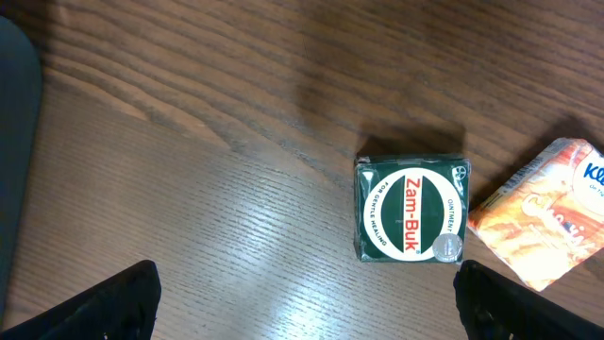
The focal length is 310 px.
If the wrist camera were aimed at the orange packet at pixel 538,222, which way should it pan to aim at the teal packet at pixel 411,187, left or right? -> Left
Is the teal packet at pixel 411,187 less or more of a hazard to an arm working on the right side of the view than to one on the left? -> More
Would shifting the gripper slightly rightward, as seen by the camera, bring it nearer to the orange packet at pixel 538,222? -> Yes
